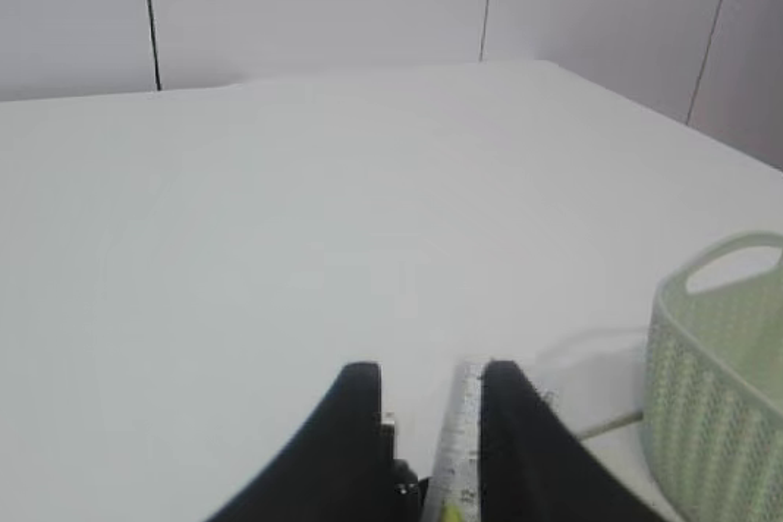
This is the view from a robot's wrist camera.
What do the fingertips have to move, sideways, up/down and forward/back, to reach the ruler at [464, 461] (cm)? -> right 0.9; down 5.3; forward 5.3
